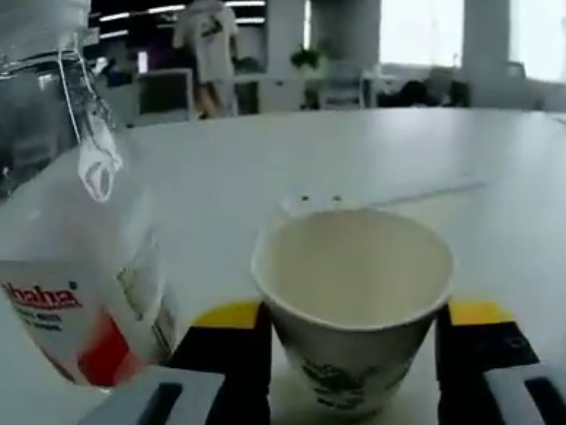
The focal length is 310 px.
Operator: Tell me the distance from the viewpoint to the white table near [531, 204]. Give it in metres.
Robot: 0.278 m
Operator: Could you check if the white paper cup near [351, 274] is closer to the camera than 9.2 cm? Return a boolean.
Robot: false
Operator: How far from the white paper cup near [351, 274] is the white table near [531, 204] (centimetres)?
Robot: 30.0 cm
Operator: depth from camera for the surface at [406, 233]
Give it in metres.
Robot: 0.119 m
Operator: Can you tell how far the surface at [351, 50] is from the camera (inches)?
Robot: 175.5 in
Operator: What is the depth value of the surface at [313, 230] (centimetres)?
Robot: 13.0 cm
